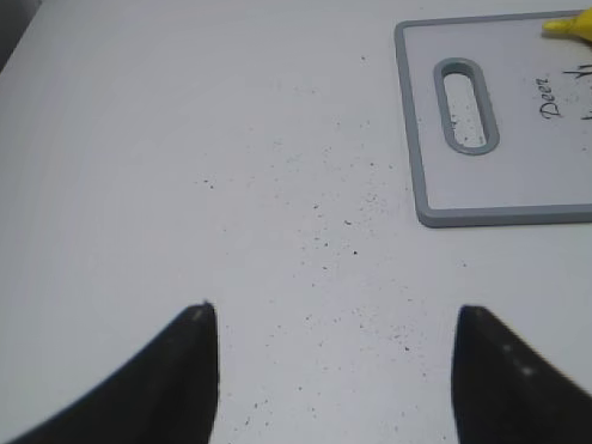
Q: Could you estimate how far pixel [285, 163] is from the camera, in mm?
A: Seen from the camera, pixel [285, 163] lies at a depth of 447 millimetres.
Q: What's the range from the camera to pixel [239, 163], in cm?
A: From the lens, pixel [239, 163] is about 45 centimetres away.
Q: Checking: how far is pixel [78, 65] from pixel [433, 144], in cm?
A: The real-world distance between pixel [78, 65] and pixel [433, 144] is approximately 33 centimetres.
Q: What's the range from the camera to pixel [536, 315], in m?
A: The distance from the camera to pixel [536, 315] is 0.35 metres.
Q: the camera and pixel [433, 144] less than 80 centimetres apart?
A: yes
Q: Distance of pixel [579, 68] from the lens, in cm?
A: The distance from the camera to pixel [579, 68] is 46 centimetres.
